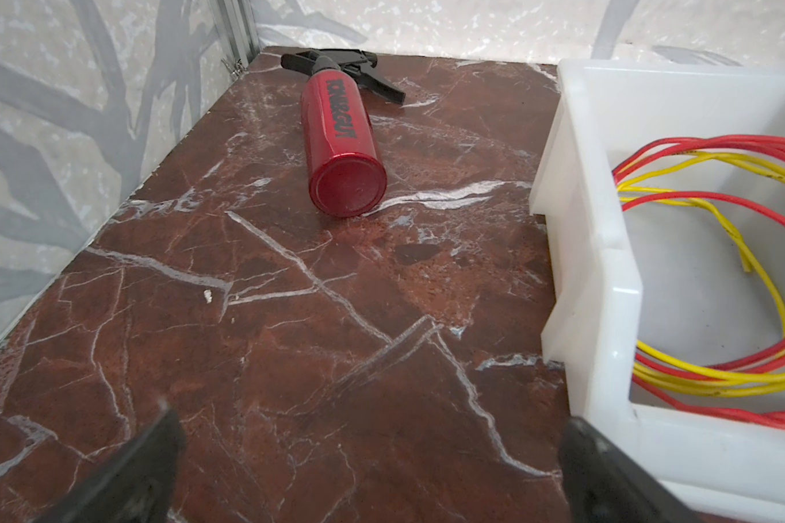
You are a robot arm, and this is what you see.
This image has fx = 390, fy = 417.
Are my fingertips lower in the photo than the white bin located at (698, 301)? Yes.
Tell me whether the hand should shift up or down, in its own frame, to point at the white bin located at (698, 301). You'd move down.
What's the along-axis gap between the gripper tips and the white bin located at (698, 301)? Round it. Approximately 0.09 metres.
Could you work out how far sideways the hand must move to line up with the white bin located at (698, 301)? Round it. Best guess: 0.17 metres right.
